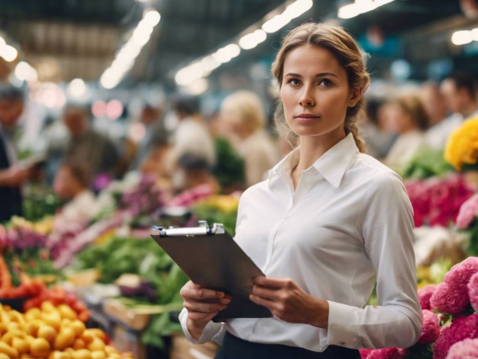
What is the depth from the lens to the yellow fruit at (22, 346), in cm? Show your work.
Edges: (12, 345), (30, 345)
Physical span across the view ≈ 7.2 cm
Span in pixels = 30 - 12 = 18 px
Focal length ≈ 600 px
Depth = focal length × physical span / span in pixels = 600 × 7.2 / 18 = 240.0 cm
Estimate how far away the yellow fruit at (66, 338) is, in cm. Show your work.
Edges: (63, 327), (63, 349)
Physical span across the view ≈ 8.9 cm
Span in pixels = 349 - 327 = 22 px
Depth = focal length × physical span / span in pixels = 600 × 8.9 / 22 = 242.7 cm
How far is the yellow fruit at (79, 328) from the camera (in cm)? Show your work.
Edges: (73, 320), (81, 334)
Physical span across the view ≈ 6.7 cm
Span in pixels = √((81 - 73)² + (334 - 320)²) = 16 px
Depth = focal length × physical span / span in pixels = 600 × 6.7 / 16 = 251.2 cm
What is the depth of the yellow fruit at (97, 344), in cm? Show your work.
Edges: (87, 345), (105, 345)
Physical span across the view ≈ 7.5 cm
Span in pixels = 105 - 87 = 18 px
Depth = focal length × physical span / span in pixels = 600 × 7.5 / 18 = 250.0 cm
